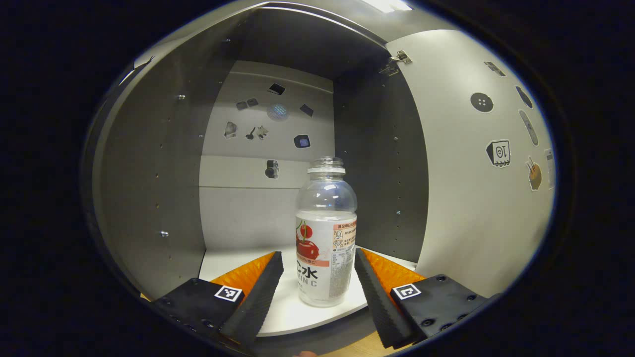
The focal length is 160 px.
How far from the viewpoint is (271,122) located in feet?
1.207

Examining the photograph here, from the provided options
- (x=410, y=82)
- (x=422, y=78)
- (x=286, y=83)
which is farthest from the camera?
(x=286, y=83)

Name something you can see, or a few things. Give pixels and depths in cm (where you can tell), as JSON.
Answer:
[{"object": "clear uncapped bottle", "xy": [326, 233]}, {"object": "white shelf", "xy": [233, 263], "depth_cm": 24.1}, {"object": "cabinet door", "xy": [471, 198]}]

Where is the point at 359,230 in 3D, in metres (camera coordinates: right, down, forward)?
(0.100, 0.137, 0.350)

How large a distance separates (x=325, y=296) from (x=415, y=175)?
25.1 centimetres

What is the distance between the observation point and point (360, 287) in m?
0.174

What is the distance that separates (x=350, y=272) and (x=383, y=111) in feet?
1.159

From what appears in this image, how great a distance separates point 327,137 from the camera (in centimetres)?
44.8

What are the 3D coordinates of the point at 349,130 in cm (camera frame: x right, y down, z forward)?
(8.7, -15.4, 41.0)

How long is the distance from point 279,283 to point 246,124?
1.255 feet

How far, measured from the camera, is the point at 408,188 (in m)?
0.253

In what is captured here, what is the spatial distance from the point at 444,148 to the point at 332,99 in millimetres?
416

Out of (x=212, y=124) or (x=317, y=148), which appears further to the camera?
(x=317, y=148)

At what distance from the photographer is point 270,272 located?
10.2 centimetres

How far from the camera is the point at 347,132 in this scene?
415 mm

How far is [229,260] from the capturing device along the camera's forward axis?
252mm

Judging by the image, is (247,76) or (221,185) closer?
(221,185)

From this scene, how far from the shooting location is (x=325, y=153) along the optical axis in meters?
0.436
